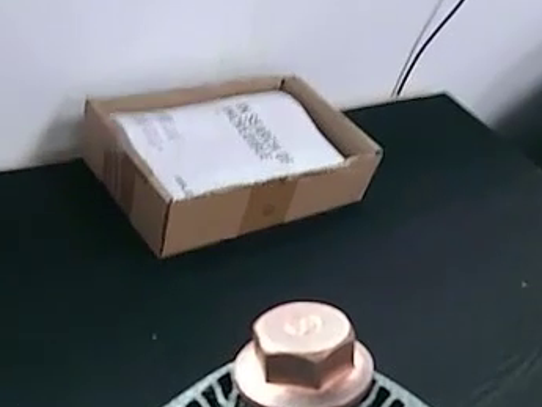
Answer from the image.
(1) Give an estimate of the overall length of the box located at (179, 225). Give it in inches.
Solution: About 7.9 inches, I think.
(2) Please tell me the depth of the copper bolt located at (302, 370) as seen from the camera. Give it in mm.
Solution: Roughly 108 millimetres.
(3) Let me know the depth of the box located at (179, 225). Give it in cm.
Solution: 44.8 centimetres from the camera.
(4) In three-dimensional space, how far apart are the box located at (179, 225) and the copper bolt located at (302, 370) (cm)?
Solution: It comes to 35.6 centimetres.
